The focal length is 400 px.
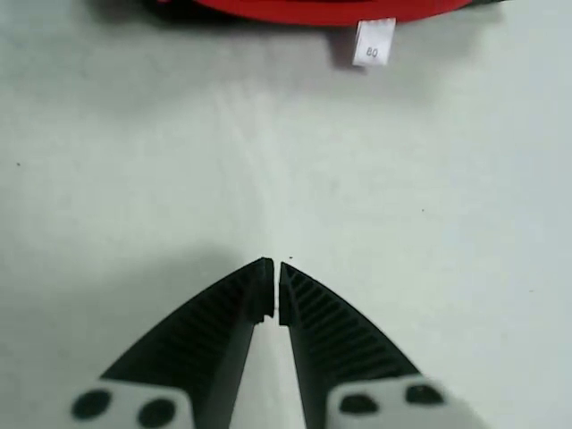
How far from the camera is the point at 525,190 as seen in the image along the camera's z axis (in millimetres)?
168

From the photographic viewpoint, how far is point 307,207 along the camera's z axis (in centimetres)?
15.0

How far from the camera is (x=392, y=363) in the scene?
0.283ft

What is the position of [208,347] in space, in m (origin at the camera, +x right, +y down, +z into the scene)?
(-0.020, 0.030, 0.091)

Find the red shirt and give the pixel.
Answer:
(314,9)

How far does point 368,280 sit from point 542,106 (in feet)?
0.36

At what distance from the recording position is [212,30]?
0.15m

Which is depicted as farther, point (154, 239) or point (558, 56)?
point (558, 56)

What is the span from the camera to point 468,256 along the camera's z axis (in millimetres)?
159

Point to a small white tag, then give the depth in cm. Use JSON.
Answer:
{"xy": [372, 43], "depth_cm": 15.2}

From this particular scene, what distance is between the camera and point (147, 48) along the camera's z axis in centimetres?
14.7

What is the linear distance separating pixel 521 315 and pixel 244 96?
0.450 ft

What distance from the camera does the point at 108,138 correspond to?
0.458ft

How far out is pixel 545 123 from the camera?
176mm

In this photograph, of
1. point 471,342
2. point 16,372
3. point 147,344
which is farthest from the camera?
point 471,342

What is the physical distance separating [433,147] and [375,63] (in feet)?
0.13

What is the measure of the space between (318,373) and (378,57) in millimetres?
119

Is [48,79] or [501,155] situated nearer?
[48,79]

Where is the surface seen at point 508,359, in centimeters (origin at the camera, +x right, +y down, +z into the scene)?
(8.2, 5.6, 15.5)
